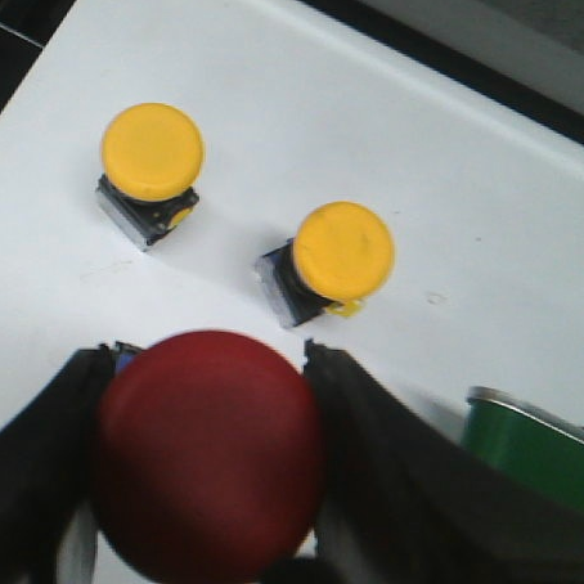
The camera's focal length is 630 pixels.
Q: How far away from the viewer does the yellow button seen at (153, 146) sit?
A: around 23.1cm
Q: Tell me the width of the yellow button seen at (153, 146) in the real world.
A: around 3.7cm
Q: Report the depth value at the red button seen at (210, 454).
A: around 9.7cm
